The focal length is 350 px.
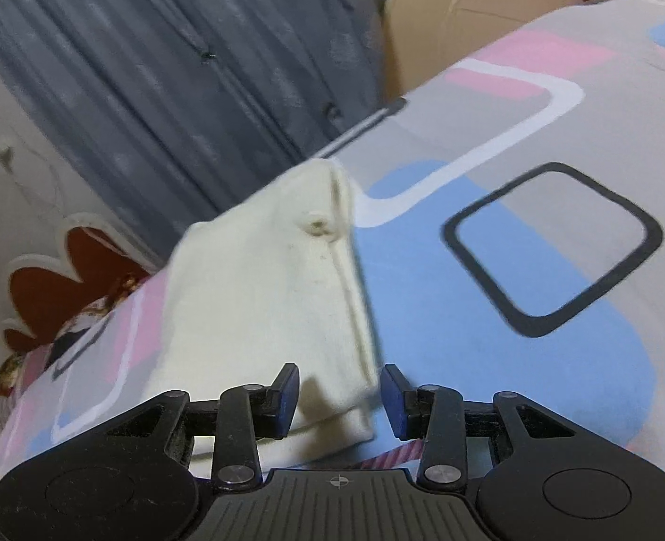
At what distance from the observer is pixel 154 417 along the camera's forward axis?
3.03 inches

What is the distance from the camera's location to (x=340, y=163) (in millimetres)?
376

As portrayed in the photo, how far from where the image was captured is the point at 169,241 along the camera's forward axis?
1.29 metres

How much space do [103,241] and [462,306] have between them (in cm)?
152.2

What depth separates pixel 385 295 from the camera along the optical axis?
0.710ft

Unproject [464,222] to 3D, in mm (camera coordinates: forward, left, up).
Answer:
(217, -85, 32)

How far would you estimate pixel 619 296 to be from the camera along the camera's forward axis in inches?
5.02

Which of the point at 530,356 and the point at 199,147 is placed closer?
the point at 530,356

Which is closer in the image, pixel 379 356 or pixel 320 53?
pixel 379 356

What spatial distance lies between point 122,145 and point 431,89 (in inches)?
43.75

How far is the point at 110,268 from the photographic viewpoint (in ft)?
4.40

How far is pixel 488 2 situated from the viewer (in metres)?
0.93

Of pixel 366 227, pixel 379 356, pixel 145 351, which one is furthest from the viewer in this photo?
pixel 145 351

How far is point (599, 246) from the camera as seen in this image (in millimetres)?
149

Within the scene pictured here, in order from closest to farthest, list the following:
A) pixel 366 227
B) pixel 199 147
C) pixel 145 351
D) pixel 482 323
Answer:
pixel 482 323, pixel 366 227, pixel 145 351, pixel 199 147

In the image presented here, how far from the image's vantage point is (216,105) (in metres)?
1.08

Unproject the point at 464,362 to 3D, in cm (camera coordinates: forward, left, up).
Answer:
(15.9, -6.4, -4.4)

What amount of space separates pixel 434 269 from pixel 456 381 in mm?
75

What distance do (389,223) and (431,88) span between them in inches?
9.51

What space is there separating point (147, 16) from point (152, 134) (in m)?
0.44

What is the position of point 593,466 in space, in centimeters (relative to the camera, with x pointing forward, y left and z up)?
(4.6, -5.0, -3.7)

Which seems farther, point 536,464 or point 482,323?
point 482,323

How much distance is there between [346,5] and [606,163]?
1035 mm
